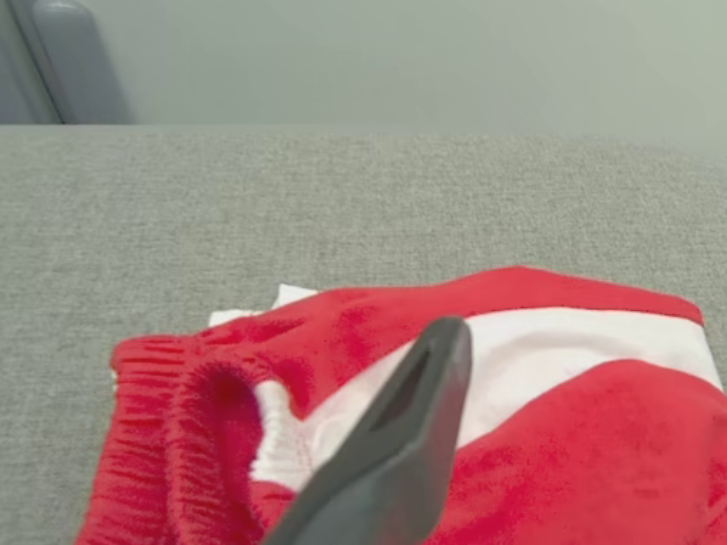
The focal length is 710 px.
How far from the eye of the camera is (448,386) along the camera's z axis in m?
0.095

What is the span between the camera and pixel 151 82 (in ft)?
2.159

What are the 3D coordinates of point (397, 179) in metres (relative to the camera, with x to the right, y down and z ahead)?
(0.012, -0.031, 0.248)

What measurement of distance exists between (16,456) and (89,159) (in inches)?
3.82

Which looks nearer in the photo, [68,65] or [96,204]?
[96,204]

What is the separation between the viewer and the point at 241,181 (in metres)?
0.241

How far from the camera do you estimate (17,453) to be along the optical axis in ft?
0.600

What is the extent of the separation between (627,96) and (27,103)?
19.87 inches

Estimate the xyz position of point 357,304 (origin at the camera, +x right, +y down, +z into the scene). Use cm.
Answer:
(-0.1, 0.8, 18.3)

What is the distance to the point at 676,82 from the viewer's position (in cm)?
64.3

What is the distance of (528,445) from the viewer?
0.156 m

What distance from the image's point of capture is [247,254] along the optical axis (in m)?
0.221

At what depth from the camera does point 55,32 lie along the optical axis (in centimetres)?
61.1

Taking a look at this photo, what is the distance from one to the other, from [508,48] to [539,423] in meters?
0.523

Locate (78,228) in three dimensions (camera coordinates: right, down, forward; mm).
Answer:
(-76, -12, 225)

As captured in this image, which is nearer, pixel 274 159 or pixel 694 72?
pixel 274 159

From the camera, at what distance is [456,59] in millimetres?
630

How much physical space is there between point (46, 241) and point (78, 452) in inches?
2.58

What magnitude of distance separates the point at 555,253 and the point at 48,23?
1.658 ft

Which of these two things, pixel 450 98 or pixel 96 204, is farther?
pixel 450 98

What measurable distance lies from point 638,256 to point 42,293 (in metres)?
0.175
